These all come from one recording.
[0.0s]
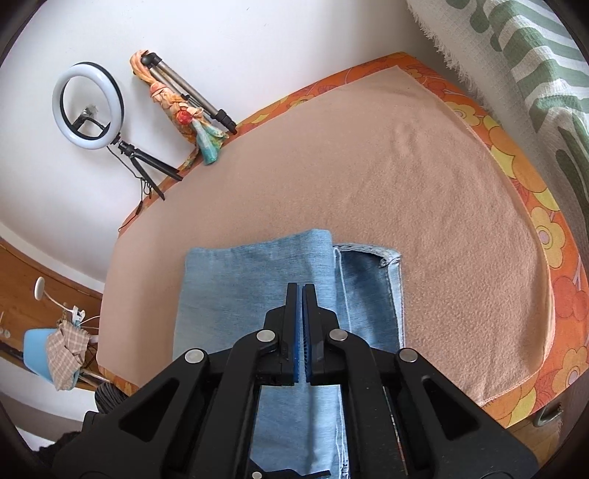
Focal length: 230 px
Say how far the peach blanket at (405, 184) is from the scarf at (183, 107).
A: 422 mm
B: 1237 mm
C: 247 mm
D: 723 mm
A
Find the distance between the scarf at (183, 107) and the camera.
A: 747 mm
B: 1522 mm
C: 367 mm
C
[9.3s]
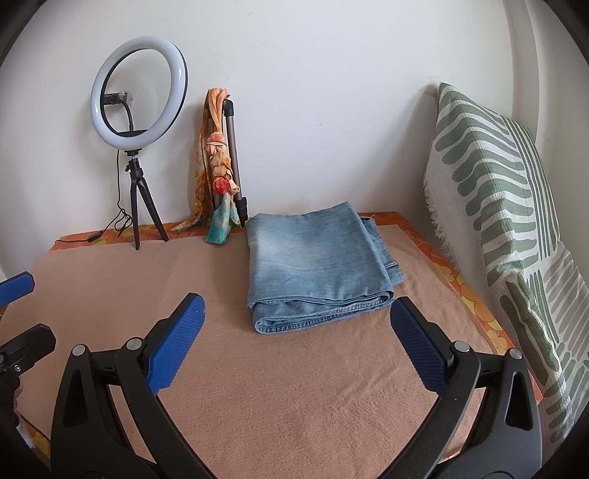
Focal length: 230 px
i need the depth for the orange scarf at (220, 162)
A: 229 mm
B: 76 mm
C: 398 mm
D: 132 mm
C
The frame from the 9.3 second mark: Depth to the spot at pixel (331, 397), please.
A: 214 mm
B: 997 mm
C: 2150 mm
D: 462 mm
A
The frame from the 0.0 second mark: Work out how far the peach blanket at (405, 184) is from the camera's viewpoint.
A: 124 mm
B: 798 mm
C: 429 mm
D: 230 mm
D
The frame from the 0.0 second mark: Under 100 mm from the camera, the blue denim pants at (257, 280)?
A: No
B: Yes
A
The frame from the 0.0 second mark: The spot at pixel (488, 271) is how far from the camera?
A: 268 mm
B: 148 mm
B
